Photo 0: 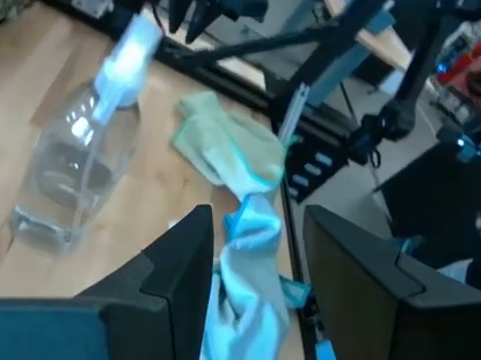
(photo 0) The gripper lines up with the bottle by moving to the left.
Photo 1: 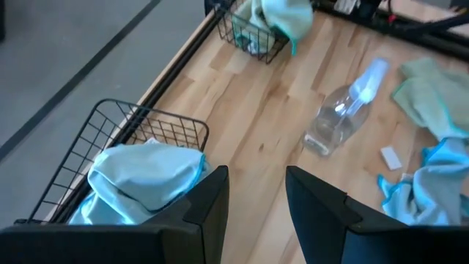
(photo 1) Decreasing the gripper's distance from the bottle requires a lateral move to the right.
